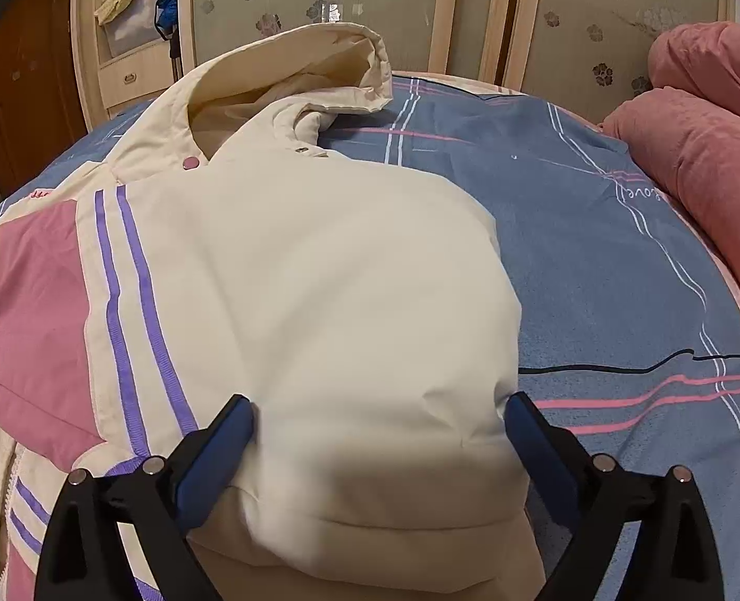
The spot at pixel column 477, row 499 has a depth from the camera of 8.0 cm.
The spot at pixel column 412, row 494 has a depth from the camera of 8.1 cm.
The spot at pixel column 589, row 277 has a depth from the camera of 20.0 cm.
